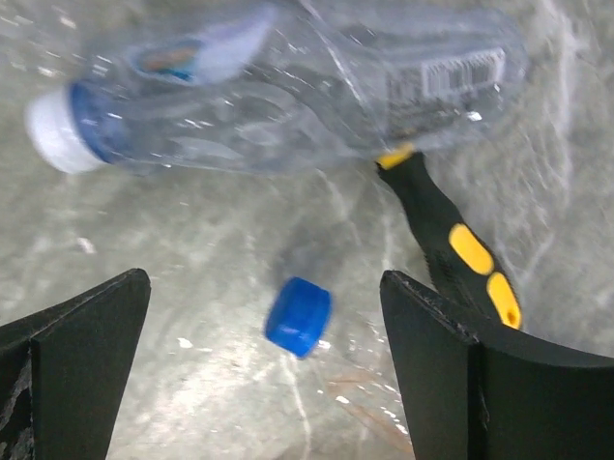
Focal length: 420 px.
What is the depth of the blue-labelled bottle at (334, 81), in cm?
16.3
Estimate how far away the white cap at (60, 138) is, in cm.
14.2
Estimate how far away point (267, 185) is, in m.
0.192
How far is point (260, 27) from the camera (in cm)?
16.2
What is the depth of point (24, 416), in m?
0.079
